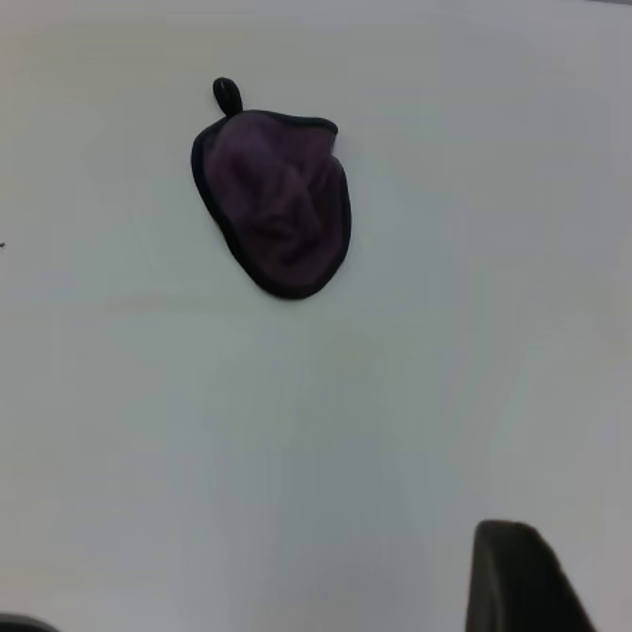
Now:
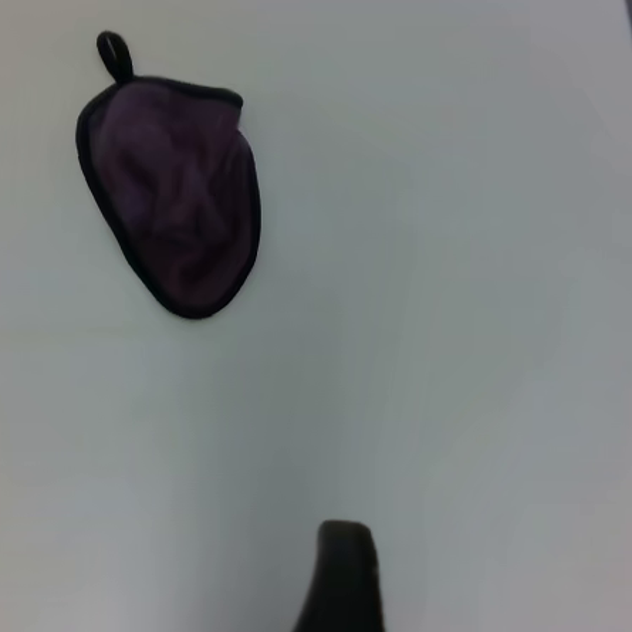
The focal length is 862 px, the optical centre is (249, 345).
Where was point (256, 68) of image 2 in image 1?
[348, 114]
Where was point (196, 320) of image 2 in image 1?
[290, 300]
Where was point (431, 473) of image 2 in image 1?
[513, 445]
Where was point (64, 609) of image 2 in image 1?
[157, 535]
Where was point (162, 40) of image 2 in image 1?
[268, 91]
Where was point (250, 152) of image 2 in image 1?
[343, 172]
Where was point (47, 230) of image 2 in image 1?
[161, 225]
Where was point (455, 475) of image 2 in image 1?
[537, 448]
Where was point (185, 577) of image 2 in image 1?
[273, 516]
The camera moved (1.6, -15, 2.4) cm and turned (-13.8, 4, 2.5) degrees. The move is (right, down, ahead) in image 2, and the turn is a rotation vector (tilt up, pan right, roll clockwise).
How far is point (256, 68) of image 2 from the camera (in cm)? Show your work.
Same point in image 1: (348, 114)
Lens distortion: small
With the camera's turn undone = (348, 114) rotated by (13.8, -4, -2.5) degrees = (278, -130)
Parallax in y = -130 - 68 = -198 px
Pixels from centre = -130 - 345 = -475 px
Depth = (focal length * move down - pixels from centre * move ahead) / parallax = (862 * (-15) - (-475) * 2.4) / (-198) = (-12930 - (-1140)) / (-198) = -11790 / (-198) = 59.5 cm
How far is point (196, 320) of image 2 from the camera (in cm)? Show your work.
Same point in image 1: (290, 300)
Lens distortion: small
With the camera's turn undone = (290, 300) rotated by (13.8, -4, -2.5) degrees = (223, 85)
Parallax in y = 85 - 320 = -235 px
Pixels from centre = 85 - 345 = -260 px
Depth = (focal length * move down - pixels from centre * move ahead) / parallax = (862 * (-15) - (-260) * 2.4) / (-235) = (-12930 - (-624)) / (-235) = -12306 / (-235) = 52.4 cm
